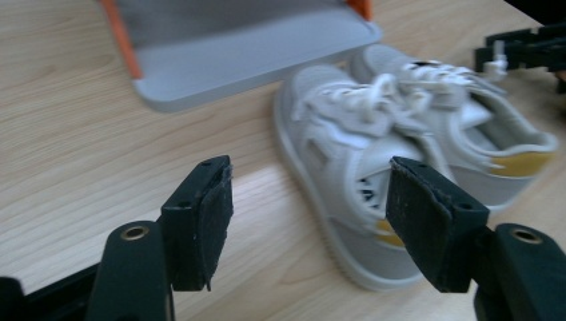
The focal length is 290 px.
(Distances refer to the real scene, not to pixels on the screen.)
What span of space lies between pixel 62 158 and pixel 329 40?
240 mm

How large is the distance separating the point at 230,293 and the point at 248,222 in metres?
0.042

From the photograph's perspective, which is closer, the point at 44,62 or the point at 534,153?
the point at 534,153

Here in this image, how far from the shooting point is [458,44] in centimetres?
33.1

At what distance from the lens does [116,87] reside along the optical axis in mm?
223

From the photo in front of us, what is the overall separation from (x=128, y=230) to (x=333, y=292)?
13.2 centimetres

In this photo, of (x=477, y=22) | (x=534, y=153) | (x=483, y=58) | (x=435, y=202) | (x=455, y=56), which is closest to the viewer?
(x=435, y=202)

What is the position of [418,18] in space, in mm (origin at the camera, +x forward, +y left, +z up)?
(351, -165, 174)

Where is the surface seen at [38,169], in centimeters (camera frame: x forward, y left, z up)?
(17.9, 15.3, -0.5)

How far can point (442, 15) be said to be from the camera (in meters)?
0.365

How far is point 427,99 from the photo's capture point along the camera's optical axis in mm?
175

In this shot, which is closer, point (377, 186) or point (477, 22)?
point (377, 186)

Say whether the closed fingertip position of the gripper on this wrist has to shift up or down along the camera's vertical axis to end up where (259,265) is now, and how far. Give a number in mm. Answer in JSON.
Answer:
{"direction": "down", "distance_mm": 53}

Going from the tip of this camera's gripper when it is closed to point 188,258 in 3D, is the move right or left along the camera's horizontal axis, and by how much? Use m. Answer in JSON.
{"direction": "left", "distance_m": 0.033}

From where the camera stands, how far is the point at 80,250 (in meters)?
0.158

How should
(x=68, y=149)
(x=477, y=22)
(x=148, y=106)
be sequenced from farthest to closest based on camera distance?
1. (x=477, y=22)
2. (x=148, y=106)
3. (x=68, y=149)

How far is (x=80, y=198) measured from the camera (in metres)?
0.173

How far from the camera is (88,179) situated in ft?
0.591

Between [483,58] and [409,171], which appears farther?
[483,58]

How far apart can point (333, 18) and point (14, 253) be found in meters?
0.316

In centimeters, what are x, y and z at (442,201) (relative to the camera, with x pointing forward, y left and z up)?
(7.4, -4.1, -1.0)

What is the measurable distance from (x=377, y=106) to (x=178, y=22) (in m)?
0.208

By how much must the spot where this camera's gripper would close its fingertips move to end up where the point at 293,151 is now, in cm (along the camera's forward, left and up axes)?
(7.7, 0.3, 1.3)

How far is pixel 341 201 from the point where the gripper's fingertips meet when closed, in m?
0.038

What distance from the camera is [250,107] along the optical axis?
23.2cm

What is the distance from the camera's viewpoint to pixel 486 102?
0.629 feet

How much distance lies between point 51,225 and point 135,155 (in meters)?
0.060
